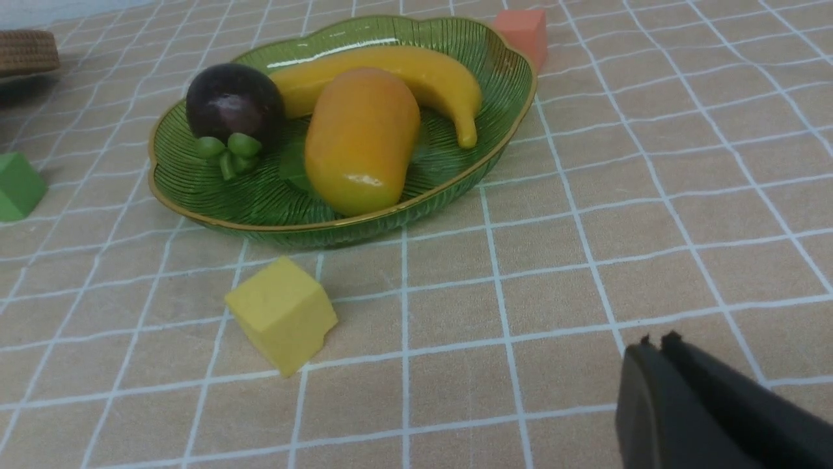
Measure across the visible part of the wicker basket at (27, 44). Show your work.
Physical size ≈ 3.9 cm
Edges: (29, 30), (29, 73)
Apparent size = 73 − 30 = 43 px
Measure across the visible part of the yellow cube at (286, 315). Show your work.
Physical size ≈ 4.7 cm
Edges: (257, 273), (314, 354)
Apparent size = √((314 − 257)² + (354 − 273)²) = 99 px
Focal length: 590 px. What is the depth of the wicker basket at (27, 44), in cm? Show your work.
Depth = focal length × physical size / apparent size = 590 × 3.9 / 43 = 53.5 cm
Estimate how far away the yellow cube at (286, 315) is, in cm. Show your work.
Depth = focal length × physical size / apparent size = 590 × 4.7 / 99 = 28.0 cm
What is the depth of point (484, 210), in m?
0.34
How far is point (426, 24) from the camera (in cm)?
44.8
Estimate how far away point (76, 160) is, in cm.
46.4
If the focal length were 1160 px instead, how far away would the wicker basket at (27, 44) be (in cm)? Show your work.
Depth = focal length × physical size / apparent size = 1160 × 3.9 / 43 = 105.2 cm
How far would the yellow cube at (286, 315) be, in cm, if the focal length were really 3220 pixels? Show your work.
Depth = focal length × physical size / apparent size = 3220 × 4.7 / 99 = 152.9 cm
